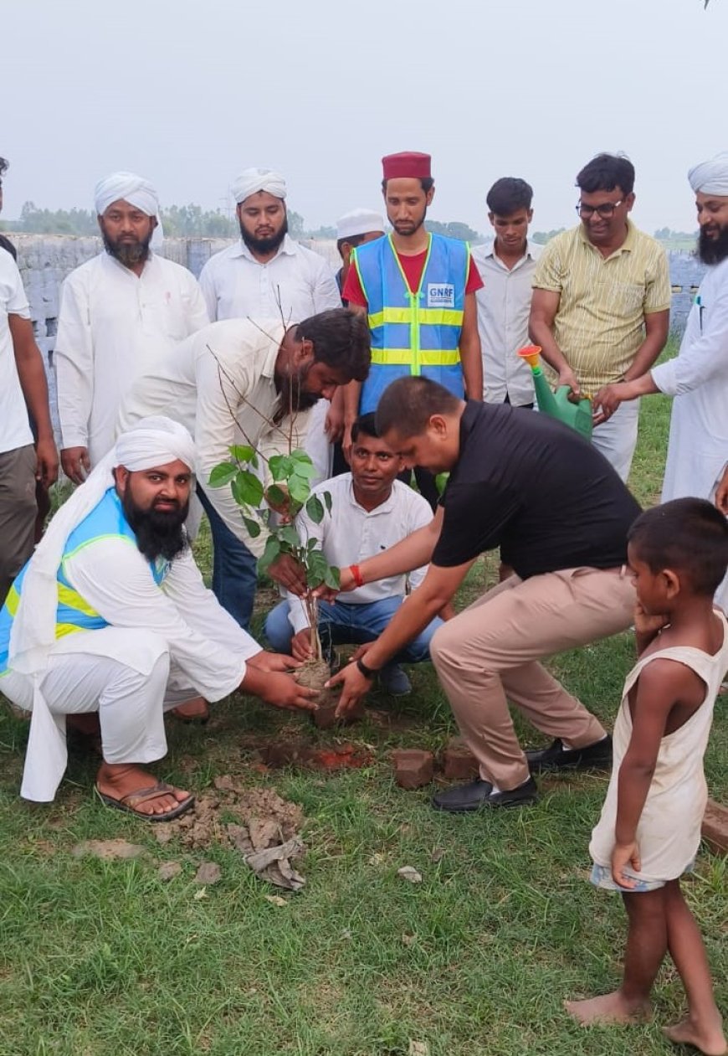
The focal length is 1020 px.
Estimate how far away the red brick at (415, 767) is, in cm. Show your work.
Endpoints: (392, 768), (435, 768)
True span ≈ 16.0 cm
Apparent span = 435 - 392 = 43 px
Depth = focal length · true span / apparent span = 1020 · 16.0 / 43 = 379.5 cm
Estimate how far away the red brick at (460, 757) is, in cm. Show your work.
Endpoints: (456, 738), (456, 782)
True span ≈ 16.8 cm
Apparent span = 782 - 738 = 44 px
Depth = focal length · true span / apparent span = 1020 · 16.8 / 44 = 389.5 cm
